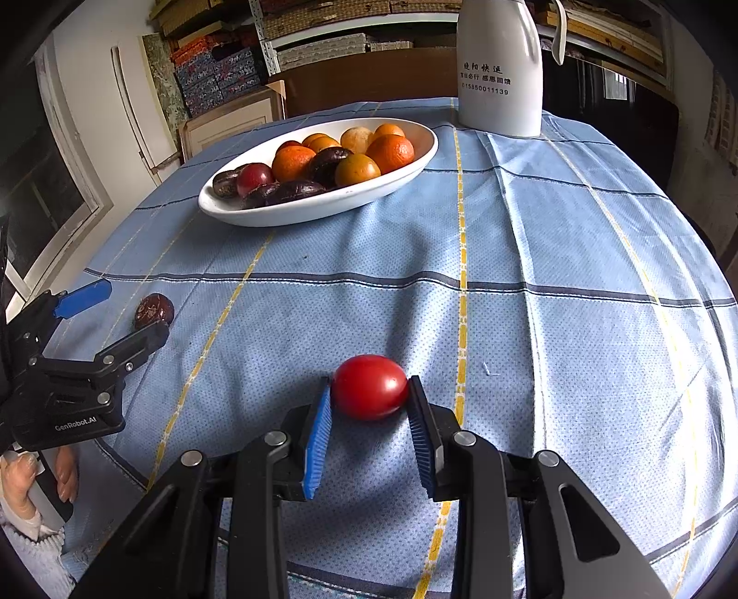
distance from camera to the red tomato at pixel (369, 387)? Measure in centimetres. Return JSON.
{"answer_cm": 10.9}
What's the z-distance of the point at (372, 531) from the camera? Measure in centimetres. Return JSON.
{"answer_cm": 8.9}
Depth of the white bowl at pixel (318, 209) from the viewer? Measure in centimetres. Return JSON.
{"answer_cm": 19.2}
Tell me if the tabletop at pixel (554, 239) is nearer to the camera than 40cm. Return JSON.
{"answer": true}
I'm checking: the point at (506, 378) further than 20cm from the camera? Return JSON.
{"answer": false}
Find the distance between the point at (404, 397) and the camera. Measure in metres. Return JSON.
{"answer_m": 0.114}
